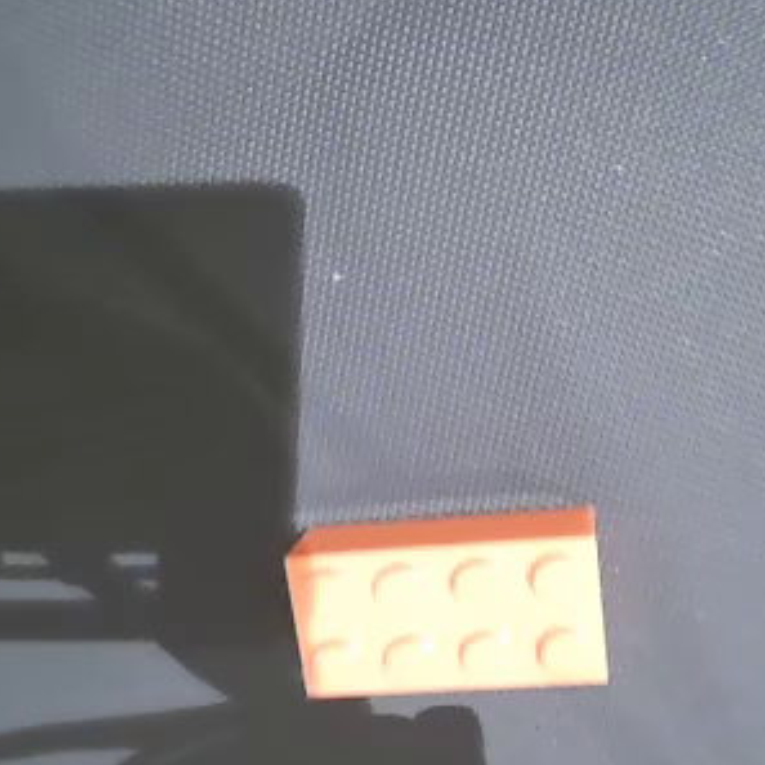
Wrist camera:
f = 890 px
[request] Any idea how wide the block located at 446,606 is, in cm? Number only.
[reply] 1.7
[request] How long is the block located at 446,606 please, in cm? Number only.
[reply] 2.9
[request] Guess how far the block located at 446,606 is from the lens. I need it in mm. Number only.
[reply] 85
